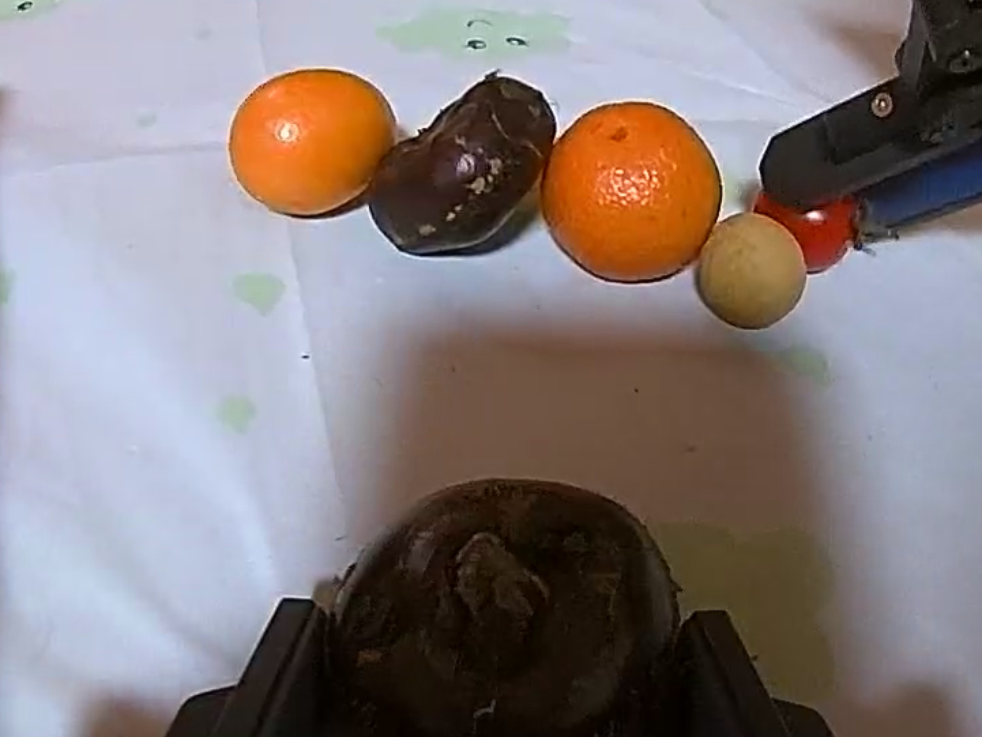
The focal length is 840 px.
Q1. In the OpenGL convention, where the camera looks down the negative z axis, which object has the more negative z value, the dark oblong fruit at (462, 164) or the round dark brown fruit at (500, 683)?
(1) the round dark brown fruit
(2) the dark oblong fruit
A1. (2)

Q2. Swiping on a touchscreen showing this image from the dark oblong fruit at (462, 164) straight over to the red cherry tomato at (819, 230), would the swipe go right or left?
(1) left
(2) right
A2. (2)

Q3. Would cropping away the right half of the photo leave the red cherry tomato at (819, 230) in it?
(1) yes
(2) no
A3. (2)

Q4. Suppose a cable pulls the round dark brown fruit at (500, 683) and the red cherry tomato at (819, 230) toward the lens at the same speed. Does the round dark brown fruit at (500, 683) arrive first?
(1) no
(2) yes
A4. (2)

